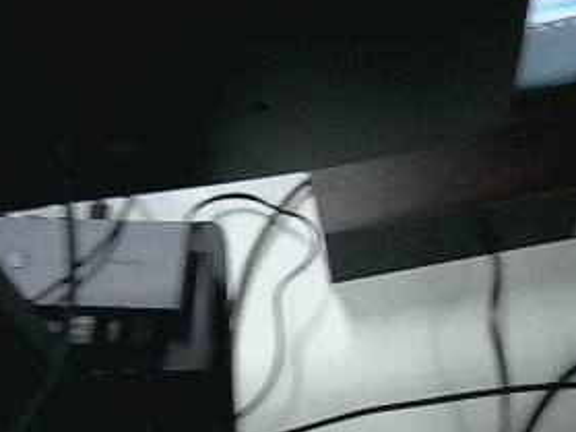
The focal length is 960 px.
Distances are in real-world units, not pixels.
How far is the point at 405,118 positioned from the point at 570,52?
31.8 cm

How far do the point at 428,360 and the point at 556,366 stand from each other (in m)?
0.080

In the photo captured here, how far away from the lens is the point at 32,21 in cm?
33.7

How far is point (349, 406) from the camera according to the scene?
0.581m

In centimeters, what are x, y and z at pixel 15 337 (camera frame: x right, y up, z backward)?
(-13.4, -6.0, -47.8)

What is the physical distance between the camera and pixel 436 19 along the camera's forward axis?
0.369m

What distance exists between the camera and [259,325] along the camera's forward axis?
2.013 feet

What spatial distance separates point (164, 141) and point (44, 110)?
0.171ft

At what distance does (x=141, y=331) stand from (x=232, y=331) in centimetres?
5.8

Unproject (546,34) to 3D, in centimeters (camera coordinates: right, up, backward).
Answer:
(18.5, 13.0, -69.7)

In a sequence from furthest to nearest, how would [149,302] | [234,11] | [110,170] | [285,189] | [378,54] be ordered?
[285,189] > [149,302] > [110,170] > [378,54] > [234,11]

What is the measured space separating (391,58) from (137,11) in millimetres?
103

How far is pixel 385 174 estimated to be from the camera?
592 millimetres

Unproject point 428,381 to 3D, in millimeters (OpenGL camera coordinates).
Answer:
(87, -102, -587)

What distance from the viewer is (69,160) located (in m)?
0.412

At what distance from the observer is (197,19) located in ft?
1.148

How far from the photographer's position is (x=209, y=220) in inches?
26.01

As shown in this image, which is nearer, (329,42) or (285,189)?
(329,42)

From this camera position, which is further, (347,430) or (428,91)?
(347,430)

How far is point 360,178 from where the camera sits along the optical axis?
59.1 centimetres

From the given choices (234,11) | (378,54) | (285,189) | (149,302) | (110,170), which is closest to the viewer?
(234,11)

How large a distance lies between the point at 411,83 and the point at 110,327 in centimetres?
27.8
